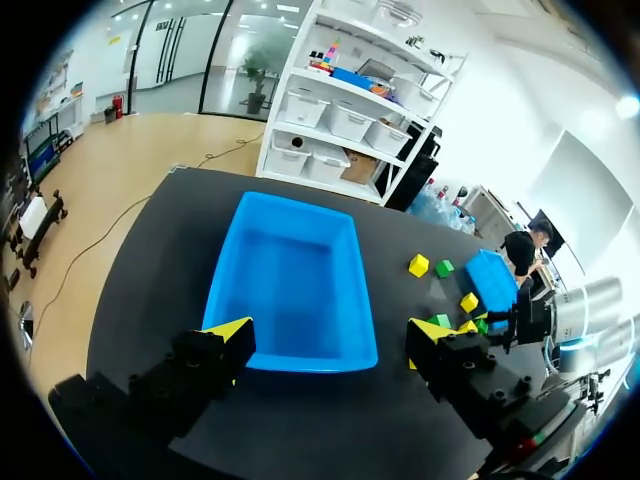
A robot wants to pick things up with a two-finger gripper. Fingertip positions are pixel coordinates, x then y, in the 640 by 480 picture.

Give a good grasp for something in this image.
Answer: [[406, 261], [425, 274]]

